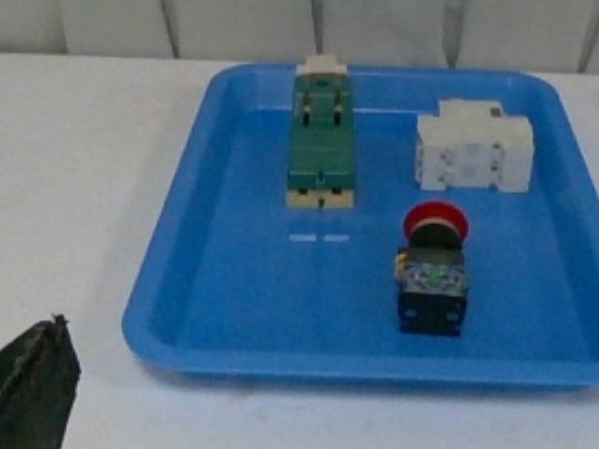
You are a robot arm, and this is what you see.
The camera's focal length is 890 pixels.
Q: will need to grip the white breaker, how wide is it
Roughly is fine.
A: 8 centimeters
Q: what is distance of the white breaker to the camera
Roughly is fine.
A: 58 centimeters
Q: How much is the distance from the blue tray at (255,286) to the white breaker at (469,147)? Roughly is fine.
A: 17 centimeters
